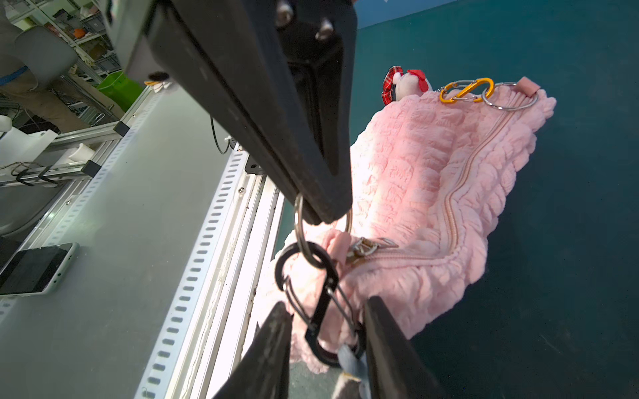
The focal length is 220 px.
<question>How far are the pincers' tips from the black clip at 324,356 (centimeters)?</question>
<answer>1.3 centimeters.</answer>
